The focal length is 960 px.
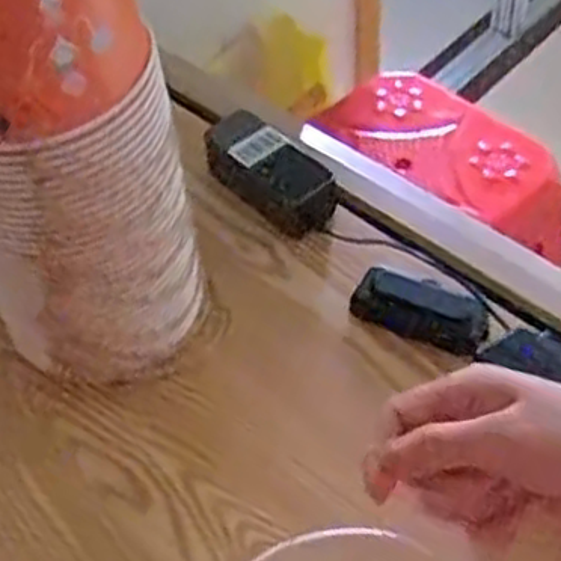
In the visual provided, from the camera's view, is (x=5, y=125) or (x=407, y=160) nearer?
(x=5, y=125)

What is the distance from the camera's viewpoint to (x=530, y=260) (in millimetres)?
840

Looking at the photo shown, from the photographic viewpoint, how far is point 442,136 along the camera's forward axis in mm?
1173

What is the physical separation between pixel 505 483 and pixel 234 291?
0.430 metres

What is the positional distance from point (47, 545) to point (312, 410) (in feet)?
0.706

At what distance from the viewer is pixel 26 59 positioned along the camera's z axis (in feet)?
1.765

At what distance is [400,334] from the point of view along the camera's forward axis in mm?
780

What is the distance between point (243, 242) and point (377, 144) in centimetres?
39.4

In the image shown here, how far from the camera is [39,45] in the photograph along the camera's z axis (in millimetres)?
536

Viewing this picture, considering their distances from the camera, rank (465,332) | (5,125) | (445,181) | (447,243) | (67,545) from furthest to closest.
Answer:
(445,181), (447,243), (465,332), (67,545), (5,125)

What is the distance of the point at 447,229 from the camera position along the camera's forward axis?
858 mm

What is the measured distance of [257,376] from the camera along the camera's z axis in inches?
30.19

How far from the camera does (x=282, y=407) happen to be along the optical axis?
2.446 feet

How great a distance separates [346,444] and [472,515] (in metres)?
0.301

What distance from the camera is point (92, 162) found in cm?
59.6

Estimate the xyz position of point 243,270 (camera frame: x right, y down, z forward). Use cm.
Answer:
(-3.2, -0.9, 82.8)

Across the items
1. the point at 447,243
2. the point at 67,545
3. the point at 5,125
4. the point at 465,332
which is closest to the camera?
the point at 5,125

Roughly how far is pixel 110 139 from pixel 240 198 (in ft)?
0.916

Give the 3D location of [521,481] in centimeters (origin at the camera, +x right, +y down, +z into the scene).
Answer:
(9.9, 8.2, 40.9)

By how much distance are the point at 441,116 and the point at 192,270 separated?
542 millimetres

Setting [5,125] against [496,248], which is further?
[496,248]

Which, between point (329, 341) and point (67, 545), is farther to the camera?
point (329, 341)

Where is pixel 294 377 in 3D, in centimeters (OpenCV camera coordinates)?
(1.1, 7.6, 76.2)
